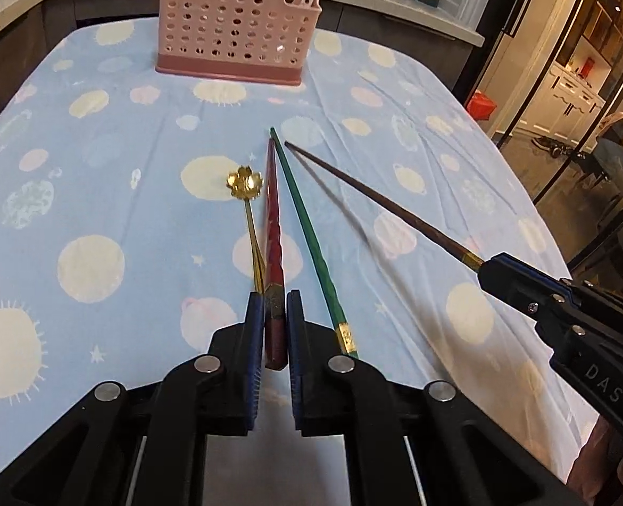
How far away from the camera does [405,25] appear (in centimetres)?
76.2

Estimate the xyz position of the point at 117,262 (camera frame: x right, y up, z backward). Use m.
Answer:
(-0.124, -0.009, -0.185)

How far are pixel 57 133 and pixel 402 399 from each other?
1.091 ft

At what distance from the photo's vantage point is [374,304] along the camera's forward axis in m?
0.226

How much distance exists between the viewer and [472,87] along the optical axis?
3.346ft

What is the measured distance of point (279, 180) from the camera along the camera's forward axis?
0.872ft

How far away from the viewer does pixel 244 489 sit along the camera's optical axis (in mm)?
139

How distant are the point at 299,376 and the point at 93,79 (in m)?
0.391

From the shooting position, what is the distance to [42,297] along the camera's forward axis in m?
0.154

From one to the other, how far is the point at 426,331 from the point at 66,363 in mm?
236

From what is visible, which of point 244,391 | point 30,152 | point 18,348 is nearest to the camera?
point 244,391

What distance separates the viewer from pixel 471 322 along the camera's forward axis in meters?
0.242

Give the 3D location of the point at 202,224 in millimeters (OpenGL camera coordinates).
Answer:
(-76, 20, -221)

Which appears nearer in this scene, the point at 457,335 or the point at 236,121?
the point at 457,335

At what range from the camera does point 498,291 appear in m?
0.151

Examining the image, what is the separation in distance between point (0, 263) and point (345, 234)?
10.28 inches

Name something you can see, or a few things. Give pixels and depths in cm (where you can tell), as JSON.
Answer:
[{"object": "little gold flower spoon", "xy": [250, 211], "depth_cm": 23.9}, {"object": "pink utensil holder", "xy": [234, 25], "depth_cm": 28.4}, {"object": "tablecloth", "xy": [88, 200], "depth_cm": 20.0}, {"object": "green chopstick", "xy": [311, 238], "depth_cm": 24.1}, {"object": "red chopstick", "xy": [274, 238]}]

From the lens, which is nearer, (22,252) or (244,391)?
(244,391)
